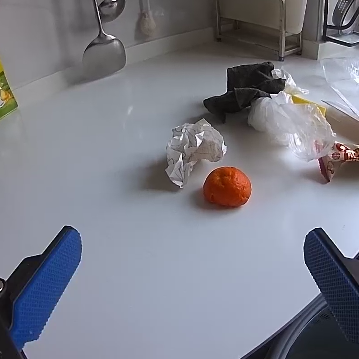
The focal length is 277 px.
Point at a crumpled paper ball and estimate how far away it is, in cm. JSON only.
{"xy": [193, 150], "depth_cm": 28.1}
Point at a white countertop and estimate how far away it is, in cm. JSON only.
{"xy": [112, 255], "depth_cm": 22.9}
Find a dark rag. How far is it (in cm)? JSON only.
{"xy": [245, 91], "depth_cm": 34.3}
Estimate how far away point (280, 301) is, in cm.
18.3
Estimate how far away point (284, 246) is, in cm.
22.4
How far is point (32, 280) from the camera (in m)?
0.070
